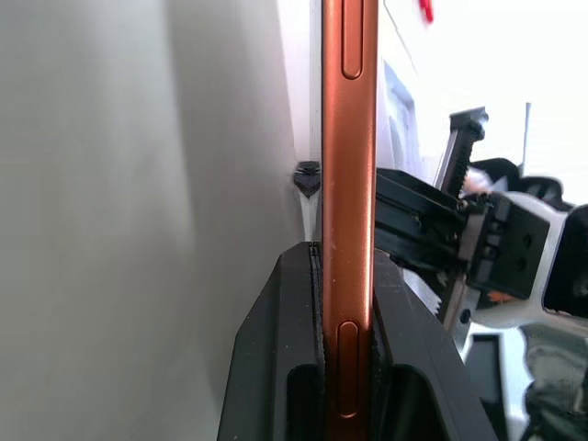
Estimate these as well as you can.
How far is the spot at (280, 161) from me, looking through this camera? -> approximately 150 millimetres
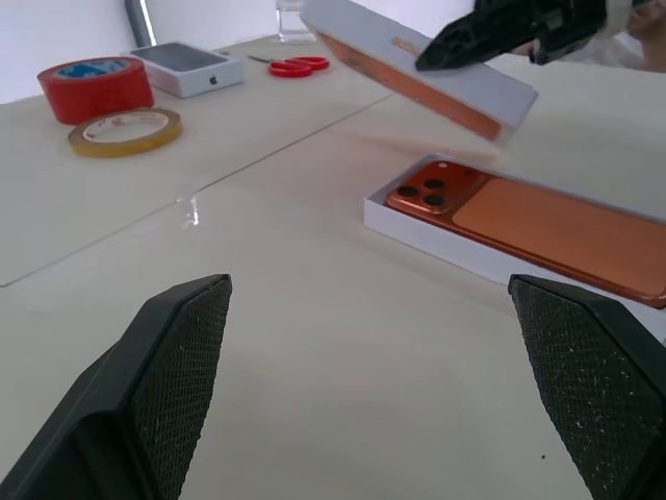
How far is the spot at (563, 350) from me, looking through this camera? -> approximately 79 millimetres
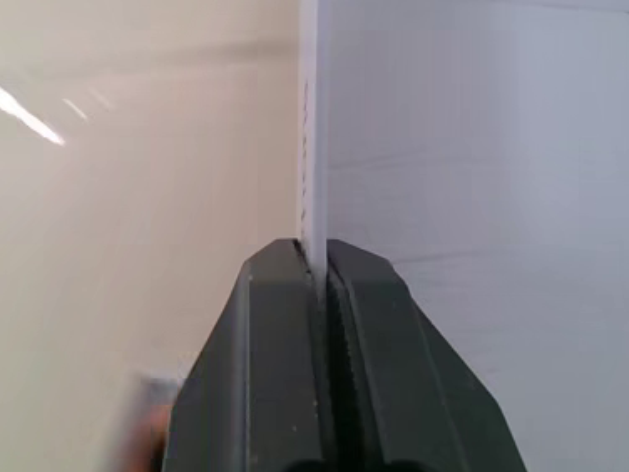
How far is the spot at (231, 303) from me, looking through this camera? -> approximately 76 millimetres
